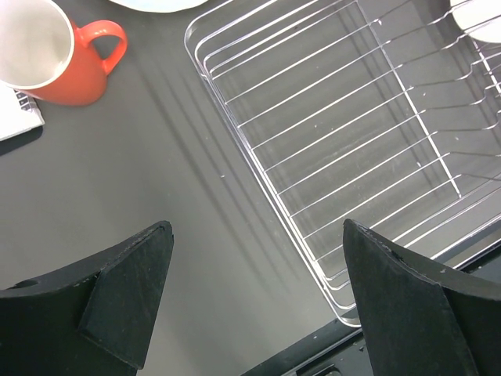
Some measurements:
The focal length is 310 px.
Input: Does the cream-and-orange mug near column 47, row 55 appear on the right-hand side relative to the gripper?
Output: no
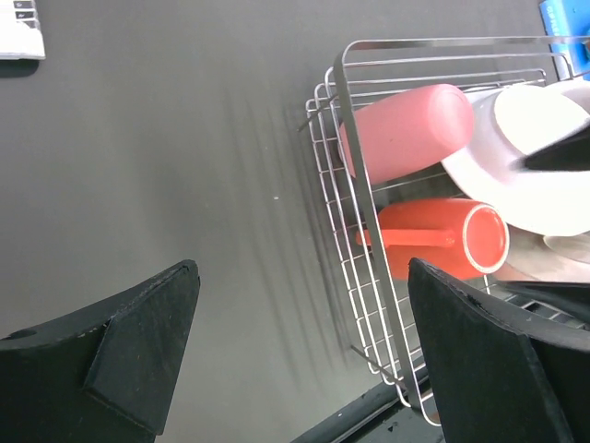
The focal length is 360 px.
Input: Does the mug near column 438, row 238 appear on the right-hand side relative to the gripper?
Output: yes
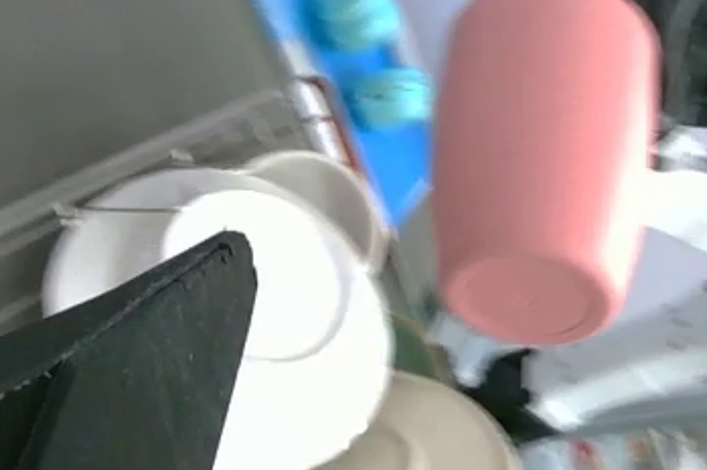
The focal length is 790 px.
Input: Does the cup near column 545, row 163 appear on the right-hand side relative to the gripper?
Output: yes
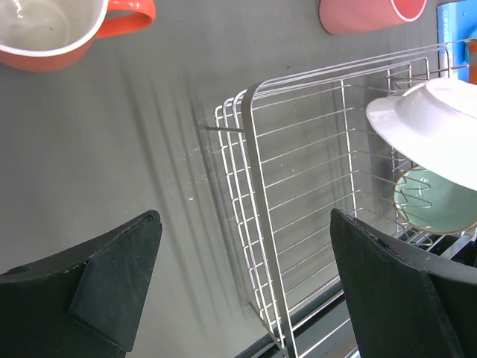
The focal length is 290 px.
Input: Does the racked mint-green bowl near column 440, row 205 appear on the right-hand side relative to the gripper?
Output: yes
